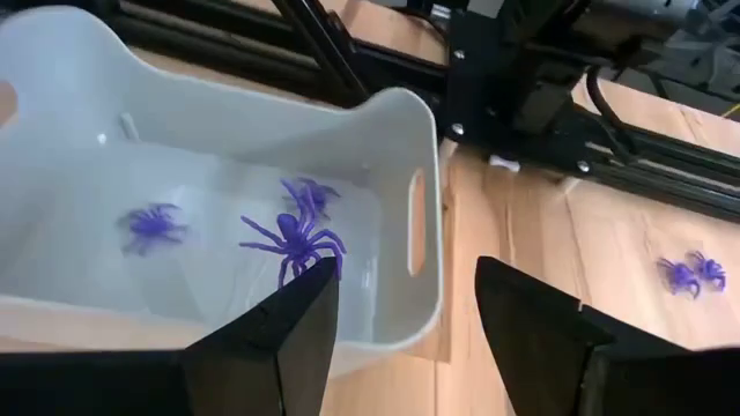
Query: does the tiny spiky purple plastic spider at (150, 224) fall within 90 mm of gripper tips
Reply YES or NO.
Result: NO
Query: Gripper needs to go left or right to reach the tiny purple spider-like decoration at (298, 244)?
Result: left
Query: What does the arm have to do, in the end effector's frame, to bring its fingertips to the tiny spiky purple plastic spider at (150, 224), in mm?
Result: left: 137 mm, down: 26 mm, forward: 95 mm
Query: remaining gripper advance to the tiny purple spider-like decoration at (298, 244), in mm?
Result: approximately 105 mm
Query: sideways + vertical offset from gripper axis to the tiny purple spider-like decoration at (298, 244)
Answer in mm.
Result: left: 57 mm, down: 43 mm
